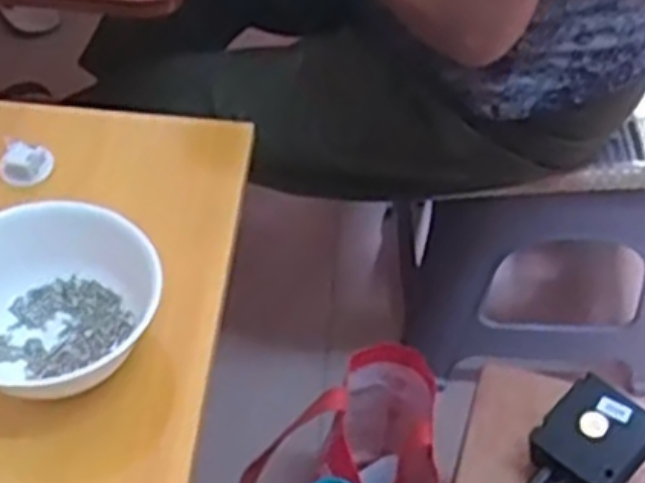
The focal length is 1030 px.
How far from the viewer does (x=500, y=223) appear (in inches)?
39.82

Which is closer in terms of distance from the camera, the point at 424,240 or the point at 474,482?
the point at 474,482

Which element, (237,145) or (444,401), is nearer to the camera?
(237,145)

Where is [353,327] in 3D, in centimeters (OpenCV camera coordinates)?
(4.2, 11.4, 135.4)

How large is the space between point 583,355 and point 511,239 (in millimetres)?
177

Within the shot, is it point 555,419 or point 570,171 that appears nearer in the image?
point 555,419

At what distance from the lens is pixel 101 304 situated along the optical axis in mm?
563

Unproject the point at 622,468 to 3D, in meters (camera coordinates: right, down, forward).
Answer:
(0.224, 0.169, 0.752)

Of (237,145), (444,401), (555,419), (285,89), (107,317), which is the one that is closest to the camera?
(107,317)

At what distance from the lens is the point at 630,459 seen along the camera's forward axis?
2.481ft

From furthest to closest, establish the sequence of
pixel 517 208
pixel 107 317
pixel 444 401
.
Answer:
pixel 444 401, pixel 517 208, pixel 107 317

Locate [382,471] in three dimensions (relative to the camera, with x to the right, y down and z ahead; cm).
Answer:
(5.7, 21.9, 97.0)

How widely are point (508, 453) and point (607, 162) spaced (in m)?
0.301

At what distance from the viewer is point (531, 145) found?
83.8 cm

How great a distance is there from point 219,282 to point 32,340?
0.348 feet

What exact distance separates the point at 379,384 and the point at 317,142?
0.224 meters

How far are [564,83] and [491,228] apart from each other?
0.252 m

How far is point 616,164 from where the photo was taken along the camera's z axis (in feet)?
3.069

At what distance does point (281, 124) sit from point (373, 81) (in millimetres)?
91

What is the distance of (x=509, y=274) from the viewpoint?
4.104ft

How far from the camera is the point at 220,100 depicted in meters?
0.916

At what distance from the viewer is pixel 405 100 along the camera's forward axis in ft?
2.789

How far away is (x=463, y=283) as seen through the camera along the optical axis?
1077mm
